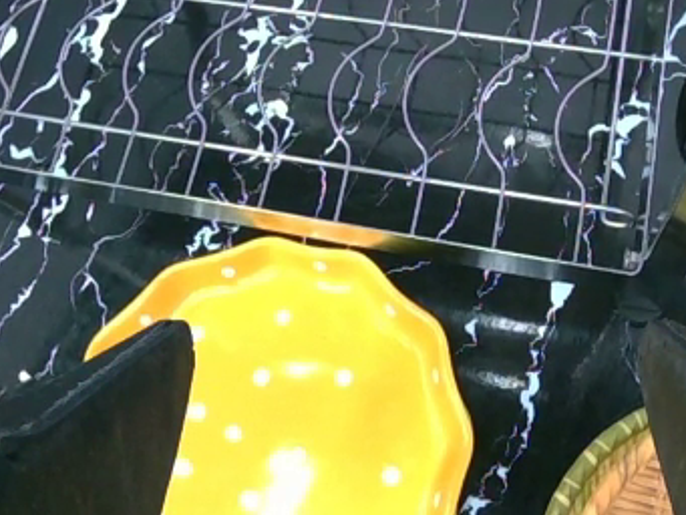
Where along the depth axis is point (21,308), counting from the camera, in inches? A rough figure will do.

approx. 18 in

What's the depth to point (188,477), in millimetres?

approx. 379 mm

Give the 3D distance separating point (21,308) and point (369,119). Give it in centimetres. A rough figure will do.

approx. 22 cm

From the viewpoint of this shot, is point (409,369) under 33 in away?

yep

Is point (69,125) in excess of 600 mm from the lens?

nope

